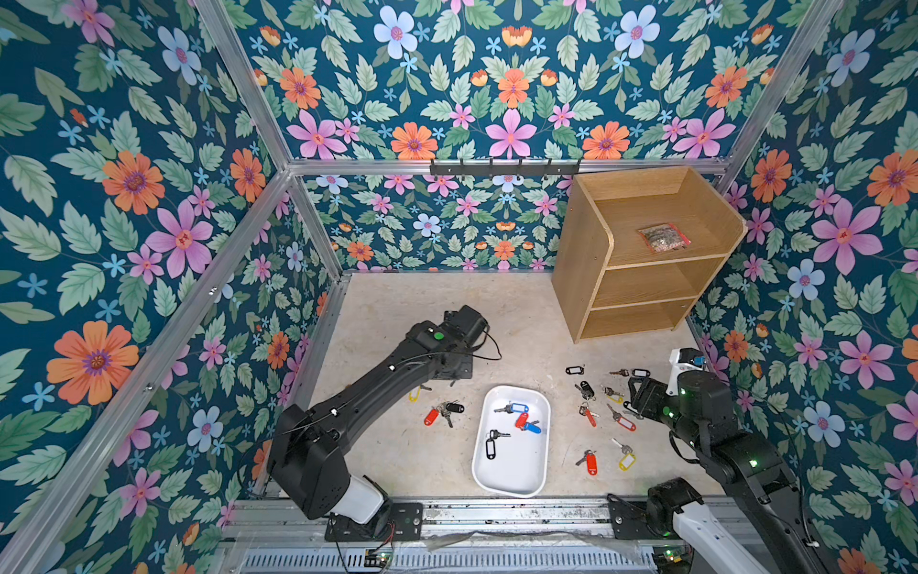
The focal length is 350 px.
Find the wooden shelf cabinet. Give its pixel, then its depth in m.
(605, 275), 0.814 m
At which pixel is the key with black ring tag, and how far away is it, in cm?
(587, 392), 93.8 cm
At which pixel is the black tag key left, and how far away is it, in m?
(446, 409), 0.909 m
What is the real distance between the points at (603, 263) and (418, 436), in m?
0.612
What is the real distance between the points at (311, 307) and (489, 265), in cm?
60.5
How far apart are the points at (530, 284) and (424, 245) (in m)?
0.386
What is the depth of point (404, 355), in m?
0.531
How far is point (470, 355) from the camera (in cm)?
74.1
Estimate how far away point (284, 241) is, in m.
0.979
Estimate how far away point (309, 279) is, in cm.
111.6
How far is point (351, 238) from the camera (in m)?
1.159
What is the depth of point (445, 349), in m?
0.560
